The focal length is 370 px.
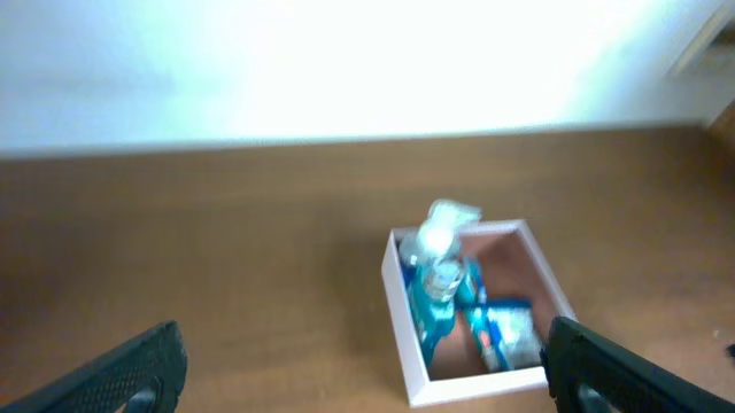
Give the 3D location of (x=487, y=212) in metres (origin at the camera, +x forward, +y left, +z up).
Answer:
(0.645, -0.205, -0.009)

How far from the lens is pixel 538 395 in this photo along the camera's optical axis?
0.461 meters

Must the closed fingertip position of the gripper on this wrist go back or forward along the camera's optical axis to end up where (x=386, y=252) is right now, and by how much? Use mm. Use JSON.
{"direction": "forward", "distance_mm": 413}

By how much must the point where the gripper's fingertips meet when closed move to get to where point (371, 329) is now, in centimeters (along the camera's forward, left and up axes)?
(39.7, -0.4, -12.8)

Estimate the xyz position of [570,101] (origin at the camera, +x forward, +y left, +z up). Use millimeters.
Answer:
(782, -425, 224)

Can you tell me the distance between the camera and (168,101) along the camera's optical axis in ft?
2.024

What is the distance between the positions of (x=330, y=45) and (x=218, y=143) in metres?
0.275

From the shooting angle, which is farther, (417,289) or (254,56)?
(254,56)

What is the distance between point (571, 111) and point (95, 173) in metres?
0.927

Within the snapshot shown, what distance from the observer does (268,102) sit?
2.156ft

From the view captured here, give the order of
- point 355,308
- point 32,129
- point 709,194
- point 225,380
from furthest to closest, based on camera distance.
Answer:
1. point 709,194
2. point 32,129
3. point 355,308
4. point 225,380

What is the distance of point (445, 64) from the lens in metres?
0.667

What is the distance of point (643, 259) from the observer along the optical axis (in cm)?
61.3

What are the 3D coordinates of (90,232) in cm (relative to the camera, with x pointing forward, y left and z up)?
(54.4, 41.1, -3.7)

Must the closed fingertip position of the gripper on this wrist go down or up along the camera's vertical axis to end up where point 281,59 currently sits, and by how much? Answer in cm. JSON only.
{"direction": "up", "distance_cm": 27.5}

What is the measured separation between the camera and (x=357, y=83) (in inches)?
26.06

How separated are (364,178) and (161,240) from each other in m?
0.338

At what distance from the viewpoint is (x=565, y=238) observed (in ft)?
2.053

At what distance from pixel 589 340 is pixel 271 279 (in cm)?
48.8

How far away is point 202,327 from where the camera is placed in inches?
18.60

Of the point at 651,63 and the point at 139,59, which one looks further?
the point at 651,63

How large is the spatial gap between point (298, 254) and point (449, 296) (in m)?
0.263

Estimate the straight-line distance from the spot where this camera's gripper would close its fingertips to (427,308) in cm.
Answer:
30.0

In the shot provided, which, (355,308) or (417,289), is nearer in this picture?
(417,289)

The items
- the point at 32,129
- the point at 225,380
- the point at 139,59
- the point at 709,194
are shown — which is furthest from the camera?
the point at 709,194

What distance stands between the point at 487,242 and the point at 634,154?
505mm

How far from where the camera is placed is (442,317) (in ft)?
1.231
